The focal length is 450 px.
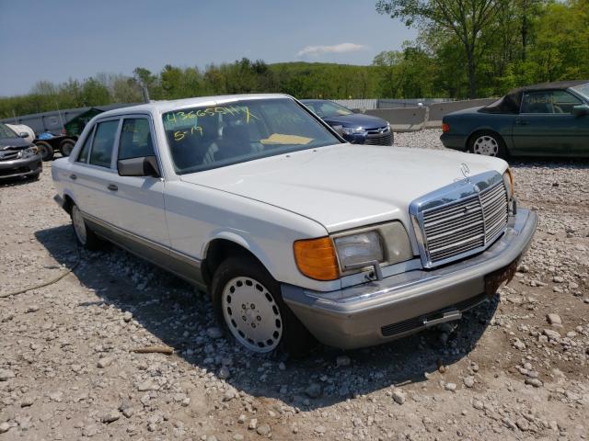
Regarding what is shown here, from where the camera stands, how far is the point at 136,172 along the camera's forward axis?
3.39 m

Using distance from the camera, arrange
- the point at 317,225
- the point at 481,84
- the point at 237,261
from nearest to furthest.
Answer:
1. the point at 317,225
2. the point at 237,261
3. the point at 481,84

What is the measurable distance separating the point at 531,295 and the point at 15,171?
1218 cm

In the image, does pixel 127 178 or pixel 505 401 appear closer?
pixel 505 401

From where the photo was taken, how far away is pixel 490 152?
8.74 m

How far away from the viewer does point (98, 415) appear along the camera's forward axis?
2.69 meters

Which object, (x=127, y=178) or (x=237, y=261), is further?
(x=127, y=178)

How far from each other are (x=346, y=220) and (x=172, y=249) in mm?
1677

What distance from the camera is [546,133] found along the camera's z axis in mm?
7996

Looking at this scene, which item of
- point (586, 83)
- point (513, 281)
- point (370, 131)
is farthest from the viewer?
point (370, 131)

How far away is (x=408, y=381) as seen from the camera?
2.72m

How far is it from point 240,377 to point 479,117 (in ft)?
25.2

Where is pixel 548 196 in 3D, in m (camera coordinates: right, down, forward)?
(3.55, -0.34, 6.33)

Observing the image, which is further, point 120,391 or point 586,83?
point 586,83

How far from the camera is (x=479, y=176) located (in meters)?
2.92

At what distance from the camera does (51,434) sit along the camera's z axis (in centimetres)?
257

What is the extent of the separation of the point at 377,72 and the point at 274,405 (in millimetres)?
71131

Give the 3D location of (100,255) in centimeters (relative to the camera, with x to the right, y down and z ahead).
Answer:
(-239, 44, 560)

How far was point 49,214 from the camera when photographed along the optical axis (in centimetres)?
823

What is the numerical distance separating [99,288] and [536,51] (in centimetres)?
3568

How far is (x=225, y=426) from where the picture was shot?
251 centimetres

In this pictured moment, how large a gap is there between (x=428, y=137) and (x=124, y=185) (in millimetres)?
12088

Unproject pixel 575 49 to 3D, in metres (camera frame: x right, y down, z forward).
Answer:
(17.80, -10.86, 28.77)
